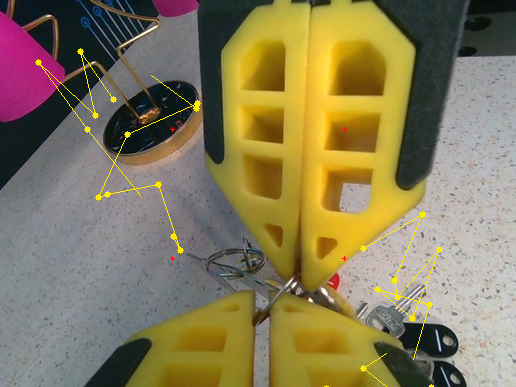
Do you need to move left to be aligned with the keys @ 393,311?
No
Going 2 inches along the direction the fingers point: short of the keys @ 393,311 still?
Yes
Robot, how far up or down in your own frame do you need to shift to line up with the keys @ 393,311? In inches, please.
Down 4.5 inches
